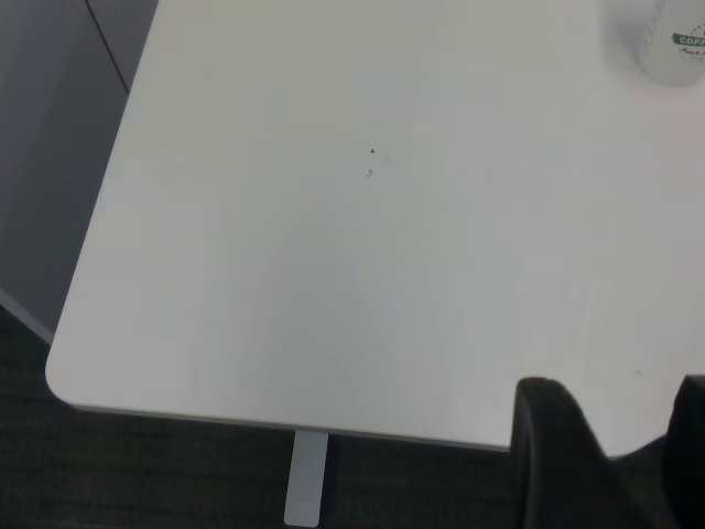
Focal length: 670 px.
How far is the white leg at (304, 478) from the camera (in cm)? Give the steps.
Physical size ≈ 6.5 cm
Endpoints: (288, 477), (322, 481)
Size in the image = √((322 - 288)² + (481 - 477)²) = 34 px
Distance = focal length · physical size / size in the image = 670 · 6.5 / 34 = 128.1 cm
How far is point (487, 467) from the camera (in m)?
1.31
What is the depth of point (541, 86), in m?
0.59
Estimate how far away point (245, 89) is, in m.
0.60
